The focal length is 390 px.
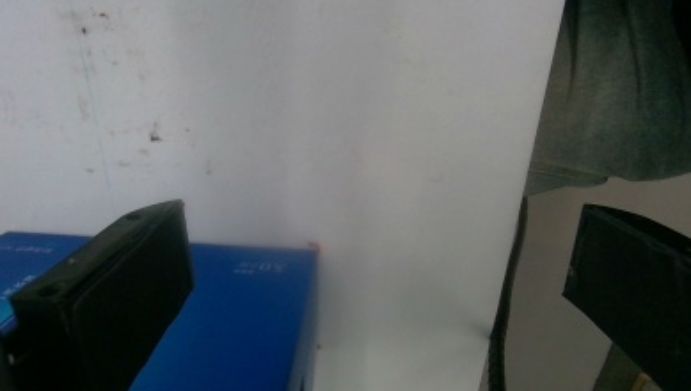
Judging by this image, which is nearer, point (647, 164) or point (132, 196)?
point (132, 196)

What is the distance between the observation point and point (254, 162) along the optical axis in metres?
0.27

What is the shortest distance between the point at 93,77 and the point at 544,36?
0.943 ft

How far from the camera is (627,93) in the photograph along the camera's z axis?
0.35 metres

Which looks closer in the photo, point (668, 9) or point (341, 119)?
point (341, 119)

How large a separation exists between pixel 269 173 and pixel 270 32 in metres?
0.09

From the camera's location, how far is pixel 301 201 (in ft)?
0.91

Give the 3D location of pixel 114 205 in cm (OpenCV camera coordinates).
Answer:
(-17.2, 0.7, 28.4)

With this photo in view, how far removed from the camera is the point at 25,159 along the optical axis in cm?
27.3

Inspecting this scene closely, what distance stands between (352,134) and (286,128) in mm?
44

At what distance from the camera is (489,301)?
11.93 inches

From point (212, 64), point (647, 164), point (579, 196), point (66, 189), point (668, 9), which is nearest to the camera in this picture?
point (212, 64)

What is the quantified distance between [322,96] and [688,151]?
359 mm

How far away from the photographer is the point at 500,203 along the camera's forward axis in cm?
27.3

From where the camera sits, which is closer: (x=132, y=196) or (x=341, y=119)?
(x=341, y=119)

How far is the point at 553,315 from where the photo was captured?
1135 mm

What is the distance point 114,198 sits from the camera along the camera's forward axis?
0.28 m

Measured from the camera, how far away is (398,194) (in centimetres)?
27.4

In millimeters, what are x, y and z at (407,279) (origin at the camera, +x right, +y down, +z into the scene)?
(48, 65, 298)

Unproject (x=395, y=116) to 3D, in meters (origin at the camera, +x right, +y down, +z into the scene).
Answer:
(0.032, -0.052, 0.254)

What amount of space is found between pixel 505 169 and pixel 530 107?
43mm

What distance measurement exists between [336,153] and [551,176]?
0.832 feet

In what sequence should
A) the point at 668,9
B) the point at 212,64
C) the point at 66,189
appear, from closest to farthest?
the point at 212,64
the point at 66,189
the point at 668,9
